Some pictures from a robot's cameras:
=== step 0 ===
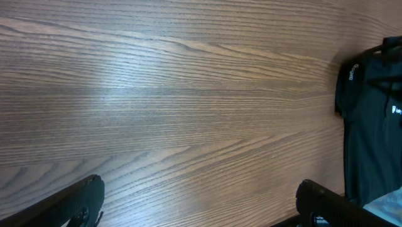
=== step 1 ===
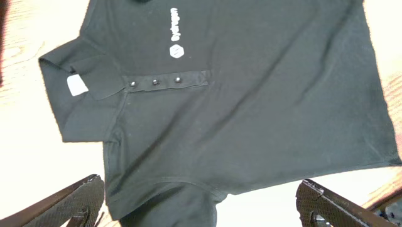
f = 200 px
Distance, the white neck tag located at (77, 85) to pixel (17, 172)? 15.5cm.
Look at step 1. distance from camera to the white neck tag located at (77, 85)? 33.2cm.
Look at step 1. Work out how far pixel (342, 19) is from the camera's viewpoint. 43.8cm.
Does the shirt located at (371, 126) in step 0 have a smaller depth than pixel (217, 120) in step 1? No.
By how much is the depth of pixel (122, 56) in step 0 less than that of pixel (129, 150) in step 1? 6.7cm.
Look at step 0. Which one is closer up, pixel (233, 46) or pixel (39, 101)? Pixel (39, 101).
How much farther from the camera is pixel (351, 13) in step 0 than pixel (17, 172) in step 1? 18.8cm.
